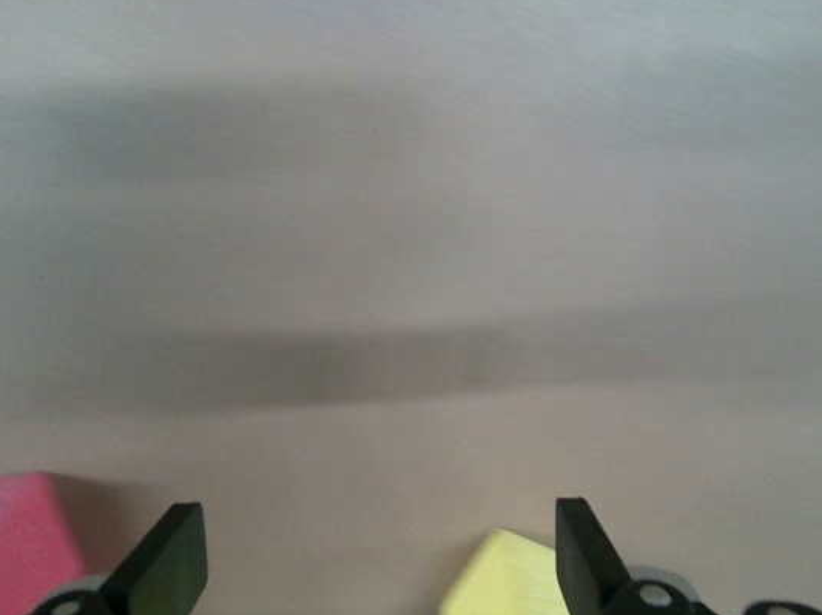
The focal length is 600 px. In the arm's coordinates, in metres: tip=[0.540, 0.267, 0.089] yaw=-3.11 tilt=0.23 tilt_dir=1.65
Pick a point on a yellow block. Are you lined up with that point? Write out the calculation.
Yellow block: at (501, 611)
Spot straight below the gripper: (390, 357)
Offset right in the image ≈ 0.045 m
Offset up in the image ≈ -0.098 m
Image right, in the arm's axes = (cos(yaw), sin(yaw)) = (cos(-3.11), sin(-3.11)) = (-1.000, -0.032)
Image up, in the arm's axes = (-sin(yaw), cos(yaw)) = (0.032, -1.000)
Move = offset right · image right + offset up · image up = 0.045 · (-1.000, -0.032) + (-0.098) · (0.032, -1.000) = (-0.048, 0.097) m
Target = tip + move = (0.540, 0.267) + (-0.048, 0.097) = (0.492, 0.364) m
Distance to move = √((-0.048)² + 0.097²) = 0.108 m
Lined up (within 0.02 m)? 0.108 ≥ 0.02, so no
